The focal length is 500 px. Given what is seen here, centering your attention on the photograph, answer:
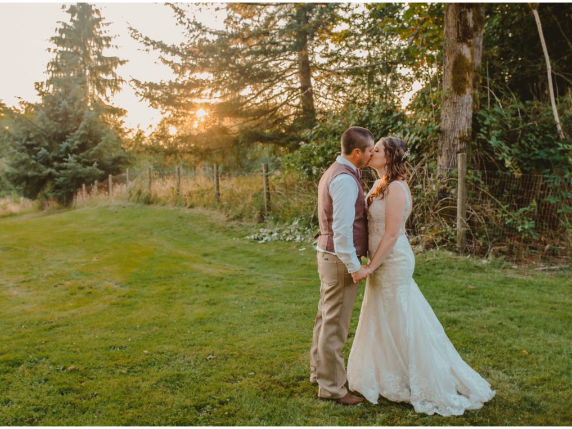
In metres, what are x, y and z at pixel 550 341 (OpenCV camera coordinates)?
(2.60, 1.25, 4.87)

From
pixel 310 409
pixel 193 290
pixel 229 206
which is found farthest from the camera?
pixel 229 206

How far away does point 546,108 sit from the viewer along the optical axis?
351 inches

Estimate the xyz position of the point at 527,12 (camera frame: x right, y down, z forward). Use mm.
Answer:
(5242, -4387, 10747)

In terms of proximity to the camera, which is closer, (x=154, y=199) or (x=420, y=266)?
(x=420, y=266)

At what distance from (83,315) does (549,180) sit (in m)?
7.81

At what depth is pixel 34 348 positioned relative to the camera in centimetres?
501

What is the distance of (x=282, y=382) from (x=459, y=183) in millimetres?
5674

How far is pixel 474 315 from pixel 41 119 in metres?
23.8

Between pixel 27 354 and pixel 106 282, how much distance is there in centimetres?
313

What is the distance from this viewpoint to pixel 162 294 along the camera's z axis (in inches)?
278

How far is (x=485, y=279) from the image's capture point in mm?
7242

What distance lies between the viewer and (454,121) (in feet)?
28.9

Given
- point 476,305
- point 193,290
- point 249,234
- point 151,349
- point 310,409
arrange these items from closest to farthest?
point 310,409 < point 151,349 < point 476,305 < point 193,290 < point 249,234

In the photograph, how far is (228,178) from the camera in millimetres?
15370

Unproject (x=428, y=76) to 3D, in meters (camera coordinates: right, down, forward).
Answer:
(2.93, -2.82, 10.16)

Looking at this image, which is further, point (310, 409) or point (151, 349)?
point (151, 349)

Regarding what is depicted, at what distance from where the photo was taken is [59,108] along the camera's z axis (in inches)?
974

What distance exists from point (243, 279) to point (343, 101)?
394 inches

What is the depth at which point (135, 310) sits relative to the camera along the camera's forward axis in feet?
20.8

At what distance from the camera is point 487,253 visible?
8436mm

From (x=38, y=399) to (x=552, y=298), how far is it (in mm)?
5840

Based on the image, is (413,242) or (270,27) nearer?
(413,242)
